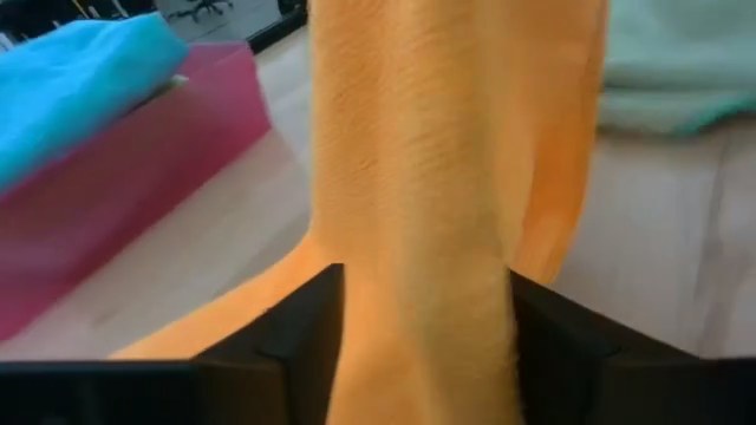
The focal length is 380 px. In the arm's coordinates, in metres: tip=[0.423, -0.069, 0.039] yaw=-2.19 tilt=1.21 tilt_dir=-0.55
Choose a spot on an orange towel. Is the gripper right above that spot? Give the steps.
Orange towel: at (425, 296)
Spot straight below the gripper: (416, 282)
Offset right in the picture ≈ 0.003 m
Offset up in the picture ≈ -0.015 m
Picture right, in the arm's axes = (cos(yaw), sin(yaw)) = (cos(-2.19), sin(-2.19)) = (-0.580, -0.814)
Picture up, in the arm's axes = (-sin(yaw), cos(yaw)) = (0.814, -0.580)
Move = offset right × picture right + offset up × picture up = 0.003 × (-0.580, -0.814) + (-0.015) × (0.814, -0.580) = (-0.014, 0.006) m
New position = tip + move = (0.423, -0.069) + (-0.014, 0.006) = (0.409, -0.063) m
Distance to move = √((-0.014)² + 0.006²) = 0.015 m
Lined up (within 0.02 m)? 0.015 < 0.02, so yes
